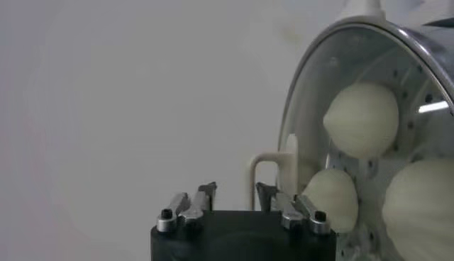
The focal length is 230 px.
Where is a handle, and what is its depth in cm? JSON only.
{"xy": [269, 174], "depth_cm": 52.4}
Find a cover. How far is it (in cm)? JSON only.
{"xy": [312, 99], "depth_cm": 27.8}
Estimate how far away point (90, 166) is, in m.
0.504
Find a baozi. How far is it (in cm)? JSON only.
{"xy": [362, 119], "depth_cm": 22.2}
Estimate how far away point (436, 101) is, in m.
0.168
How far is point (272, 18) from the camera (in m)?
0.545
